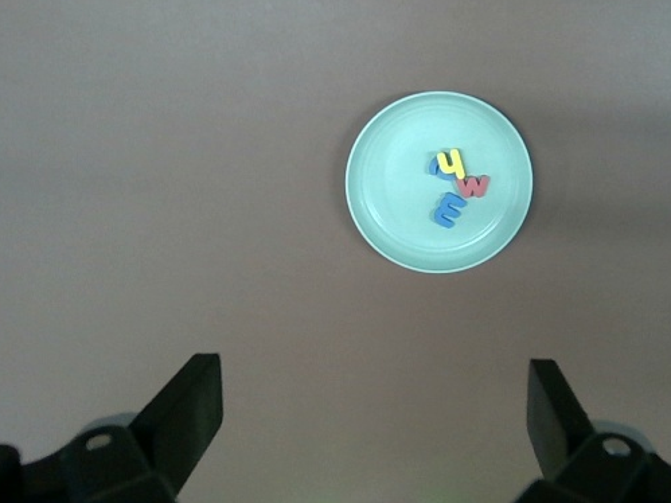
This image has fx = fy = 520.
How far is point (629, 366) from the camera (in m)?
0.632
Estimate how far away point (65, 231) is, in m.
0.602
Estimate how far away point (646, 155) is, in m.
0.572
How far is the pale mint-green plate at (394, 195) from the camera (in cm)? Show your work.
Actual size ≈ 19.8 cm
Edges: (346, 182), (531, 182)
Size in the image = 531 − 346 = 185 px
Distance from the camera = focal length × actual size ÷ size in the image = 520 × 19.8 ÷ 185 = 55.7 cm
